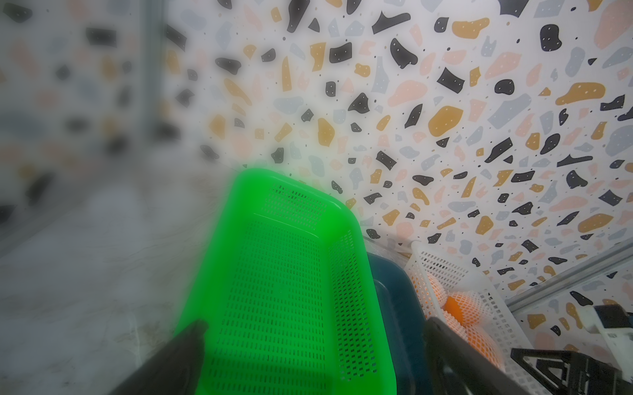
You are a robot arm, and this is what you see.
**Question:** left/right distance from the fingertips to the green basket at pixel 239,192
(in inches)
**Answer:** 5 left

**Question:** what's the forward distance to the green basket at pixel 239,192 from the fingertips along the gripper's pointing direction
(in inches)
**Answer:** 11

